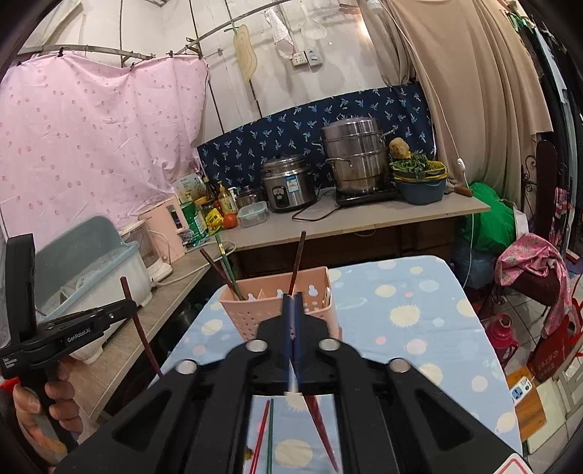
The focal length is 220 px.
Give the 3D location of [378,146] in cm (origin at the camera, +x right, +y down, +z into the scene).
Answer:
(35.9, -41.7, 83.9)

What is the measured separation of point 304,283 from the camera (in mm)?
386

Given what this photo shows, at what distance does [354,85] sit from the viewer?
1085 mm

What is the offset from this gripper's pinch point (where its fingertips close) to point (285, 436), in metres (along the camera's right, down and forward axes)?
(-0.012, 0.244, 0.113)

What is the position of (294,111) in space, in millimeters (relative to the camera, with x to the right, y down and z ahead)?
(9, -755, 1123)

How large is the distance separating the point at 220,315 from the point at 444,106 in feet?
4.399

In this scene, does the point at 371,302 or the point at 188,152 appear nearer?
the point at 371,302

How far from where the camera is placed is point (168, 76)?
2.955 ft

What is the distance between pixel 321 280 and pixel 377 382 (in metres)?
0.316

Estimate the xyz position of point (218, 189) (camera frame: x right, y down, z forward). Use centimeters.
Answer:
(-43.2, -32.4, 124.2)

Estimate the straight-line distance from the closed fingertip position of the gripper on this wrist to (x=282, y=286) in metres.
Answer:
0.270

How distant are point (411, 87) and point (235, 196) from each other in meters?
1.252

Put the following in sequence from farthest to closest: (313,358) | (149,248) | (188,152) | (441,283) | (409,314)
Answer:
(188,152) → (149,248) → (441,283) → (409,314) → (313,358)

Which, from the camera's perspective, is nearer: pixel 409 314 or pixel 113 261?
pixel 409 314

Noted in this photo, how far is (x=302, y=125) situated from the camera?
1.153 m

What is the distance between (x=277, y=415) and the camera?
280 millimetres

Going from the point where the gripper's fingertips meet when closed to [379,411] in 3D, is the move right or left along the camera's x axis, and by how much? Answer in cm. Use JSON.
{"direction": "right", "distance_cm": 2.3}

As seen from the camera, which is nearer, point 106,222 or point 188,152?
point 106,222

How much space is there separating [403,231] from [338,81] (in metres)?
0.981

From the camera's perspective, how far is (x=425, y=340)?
31.9 centimetres

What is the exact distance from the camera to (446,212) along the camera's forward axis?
67.4 centimetres

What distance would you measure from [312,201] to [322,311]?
86.1cm

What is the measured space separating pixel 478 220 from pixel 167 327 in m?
1.359

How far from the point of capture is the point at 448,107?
789 mm

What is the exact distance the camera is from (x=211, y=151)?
1.323m

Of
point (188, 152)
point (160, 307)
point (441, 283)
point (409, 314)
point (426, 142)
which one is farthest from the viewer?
point (188, 152)

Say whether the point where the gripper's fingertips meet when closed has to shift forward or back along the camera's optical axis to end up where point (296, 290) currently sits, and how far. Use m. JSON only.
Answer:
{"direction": "forward", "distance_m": 0.262}
